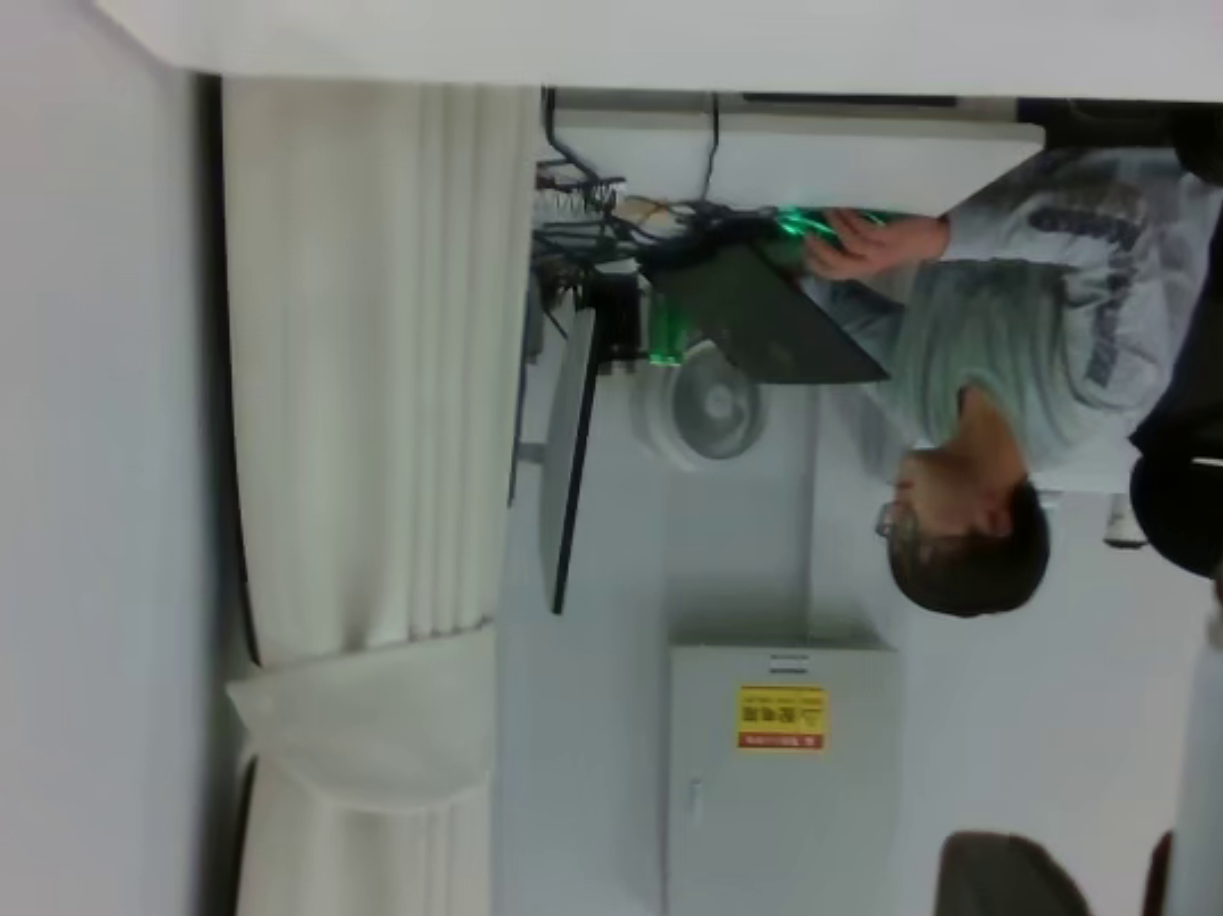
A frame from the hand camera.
[request] Does the yellow label measure less than 10 cm from side to side? (Y/N)
[reply] N.
[request] how far away is the yellow label from the camera in this shot
Tell me briefly.
[reply] 360 cm.
